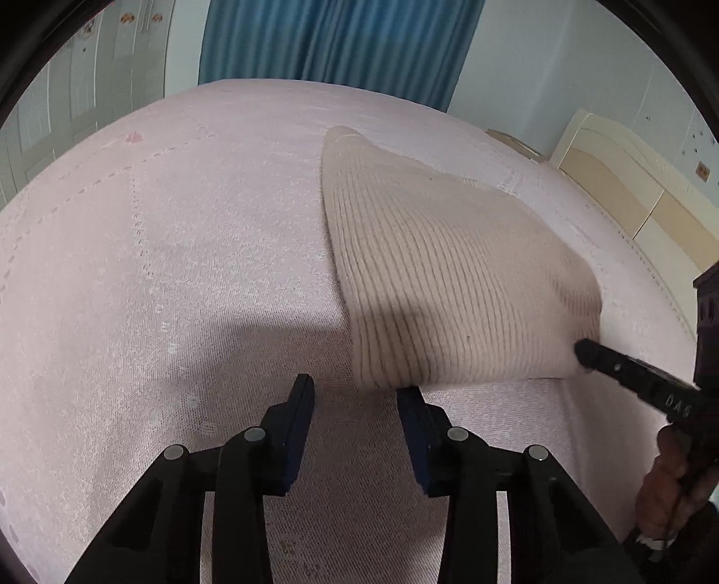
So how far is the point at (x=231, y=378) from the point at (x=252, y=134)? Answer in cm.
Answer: 38.3
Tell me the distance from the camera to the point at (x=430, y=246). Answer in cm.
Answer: 15.3
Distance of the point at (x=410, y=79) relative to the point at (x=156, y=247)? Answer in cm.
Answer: 219.1
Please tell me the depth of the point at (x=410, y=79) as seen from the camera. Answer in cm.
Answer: 147.3
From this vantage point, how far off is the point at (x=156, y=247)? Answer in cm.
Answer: 15.9
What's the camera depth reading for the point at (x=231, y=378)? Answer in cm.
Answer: 12.1
